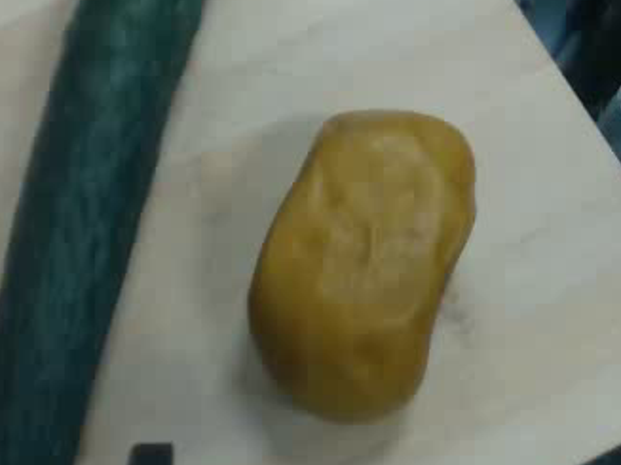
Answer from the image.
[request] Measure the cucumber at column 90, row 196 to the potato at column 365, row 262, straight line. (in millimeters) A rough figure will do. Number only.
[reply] 80
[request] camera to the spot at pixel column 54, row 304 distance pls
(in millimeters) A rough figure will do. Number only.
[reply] 313
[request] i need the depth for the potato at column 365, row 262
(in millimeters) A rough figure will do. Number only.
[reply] 312
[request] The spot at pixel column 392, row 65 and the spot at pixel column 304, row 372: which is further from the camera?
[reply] spot at pixel column 392, row 65
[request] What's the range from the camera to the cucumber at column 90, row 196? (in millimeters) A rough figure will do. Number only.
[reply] 321
